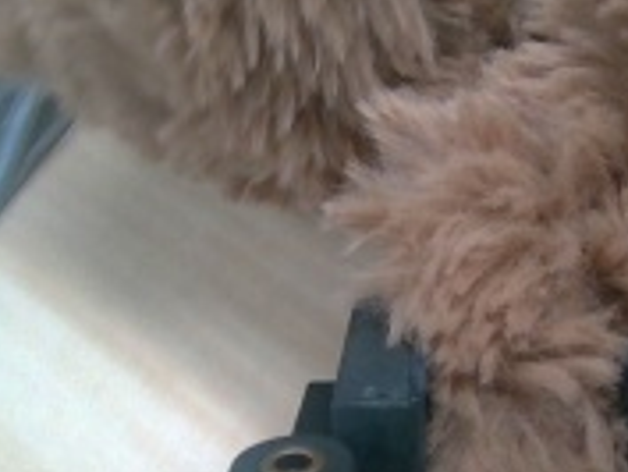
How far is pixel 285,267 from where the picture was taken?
16.4 centimeters.
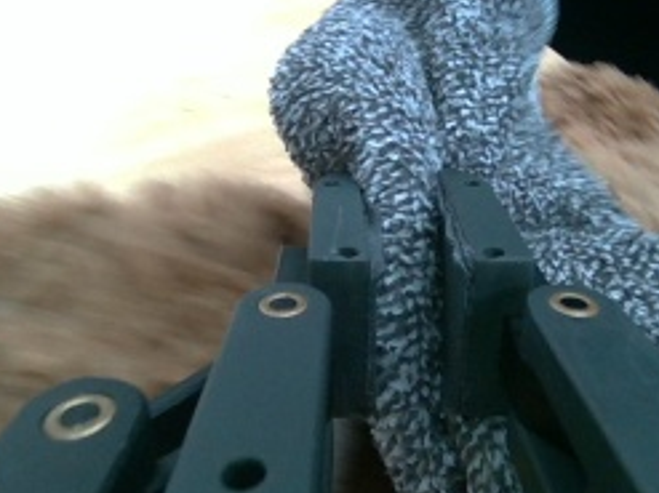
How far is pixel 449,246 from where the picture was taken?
9.2 centimeters.
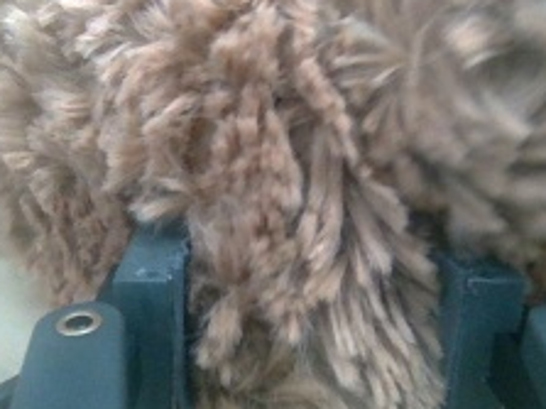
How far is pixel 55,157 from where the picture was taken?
9.5 centimeters.
